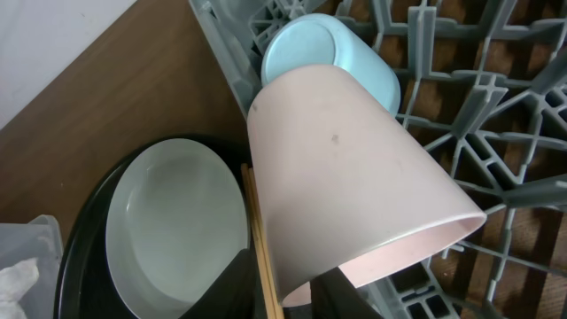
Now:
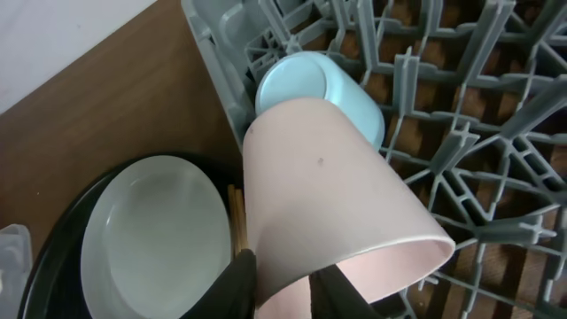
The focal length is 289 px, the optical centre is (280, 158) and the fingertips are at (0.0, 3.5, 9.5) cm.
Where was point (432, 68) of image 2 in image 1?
[451, 23]
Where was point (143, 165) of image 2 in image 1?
[156, 150]
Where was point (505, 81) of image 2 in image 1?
[536, 28]
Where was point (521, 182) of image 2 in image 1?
[555, 140]
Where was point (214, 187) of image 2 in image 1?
[227, 167]
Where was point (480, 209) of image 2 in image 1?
[509, 172]
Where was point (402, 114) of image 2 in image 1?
[419, 77]
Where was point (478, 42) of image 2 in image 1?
out of view
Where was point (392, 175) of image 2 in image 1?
[415, 147]
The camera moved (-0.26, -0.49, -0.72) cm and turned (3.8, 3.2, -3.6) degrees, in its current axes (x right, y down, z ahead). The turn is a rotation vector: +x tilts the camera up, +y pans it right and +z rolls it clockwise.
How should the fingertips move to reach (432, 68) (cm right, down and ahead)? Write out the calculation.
Same point in image 1: (451, 23)
Lens distortion: small
With the camera's turn undone = (451, 23) rotated by (-3.8, -3.2, 3.6) degrees = (433, 59)
Disparity in y = 59 − 68 = -9 px, too small to triangulate
Depth ≈ 23.1 cm
Right of the camera ≈ 12.3 cm
Down from the camera ≈ -7.3 cm
Offset = (right, down, depth) − fingertips = (12.3, -7.3, 23.1) − (0.0, 3.5, 9.5) = (12.3, -10.8, 13.6) cm
Would closing now pinch that exact spot? no
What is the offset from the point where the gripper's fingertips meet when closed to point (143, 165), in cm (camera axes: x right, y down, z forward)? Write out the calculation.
Same point in image 1: (156, 150)
Lens distortion: small
With the camera's turn undone = (156, 150) rotated by (-3.8, -3.2, 3.6) degrees = (137, 161)
Disparity in x = 137 − 143 = -6 px, too small to triangulate
Depth ≈ 31.5 cm
Right of the camera ≈ -15.1 cm
Down from the camera ≈ 0.7 cm
Offset = (right, down, depth) − fingertips = (-15.1, 0.7, 31.5) − (0.0, 3.5, 9.5) = (-15.1, -2.8, 22.0) cm
Would closing now pinch that exact spot? no
